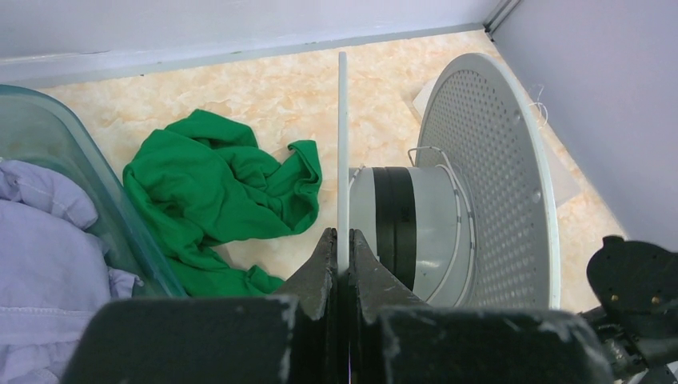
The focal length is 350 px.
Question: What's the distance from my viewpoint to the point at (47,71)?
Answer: 44.0 cm.

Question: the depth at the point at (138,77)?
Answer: 47.9 cm.

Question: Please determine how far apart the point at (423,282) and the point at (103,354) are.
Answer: 14.3 cm.

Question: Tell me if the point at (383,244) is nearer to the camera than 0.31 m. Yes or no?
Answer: Yes.

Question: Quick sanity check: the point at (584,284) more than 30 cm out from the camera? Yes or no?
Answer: Yes.

